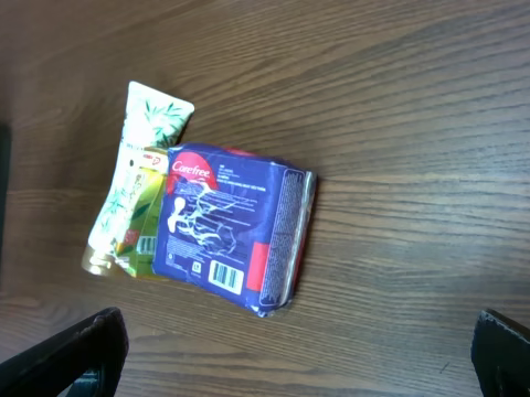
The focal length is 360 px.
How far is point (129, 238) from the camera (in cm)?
34.3
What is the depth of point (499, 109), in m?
0.253
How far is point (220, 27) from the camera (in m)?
0.390
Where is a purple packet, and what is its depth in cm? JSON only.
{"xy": [237, 197], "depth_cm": 28.5}
